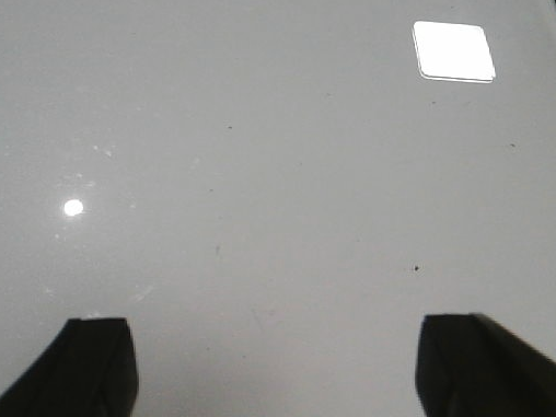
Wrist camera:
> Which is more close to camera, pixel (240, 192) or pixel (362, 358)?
In this photo, of pixel (240, 192) and pixel (362, 358), the one closer to the camera is pixel (362, 358).
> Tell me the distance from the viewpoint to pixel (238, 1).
From where the picture was taken, pixel (238, 1) is about 0.546m away.
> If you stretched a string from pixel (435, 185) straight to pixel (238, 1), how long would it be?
A string stretched from pixel (435, 185) to pixel (238, 1) would measure 0.271m.
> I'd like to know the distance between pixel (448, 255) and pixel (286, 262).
As the crow flies, pixel (448, 255) to pixel (286, 262) is 0.128m.
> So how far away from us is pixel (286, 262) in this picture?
In this image, the depth of pixel (286, 262) is roughly 0.403m.
